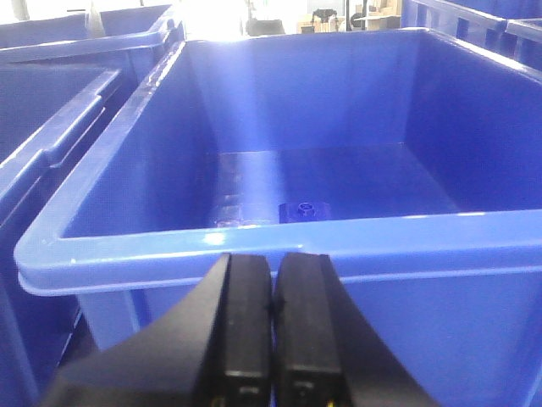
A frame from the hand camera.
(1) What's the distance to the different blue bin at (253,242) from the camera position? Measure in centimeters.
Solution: Roughly 17.2 cm.
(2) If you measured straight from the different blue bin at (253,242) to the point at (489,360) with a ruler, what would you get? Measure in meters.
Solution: The distance is about 0.149 m.
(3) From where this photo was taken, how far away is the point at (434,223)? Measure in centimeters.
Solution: Estimated at 17.9 cm.
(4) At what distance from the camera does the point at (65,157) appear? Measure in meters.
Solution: Maybe 0.293 m.
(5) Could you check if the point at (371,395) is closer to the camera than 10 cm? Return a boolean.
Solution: true
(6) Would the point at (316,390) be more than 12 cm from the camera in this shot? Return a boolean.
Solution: false
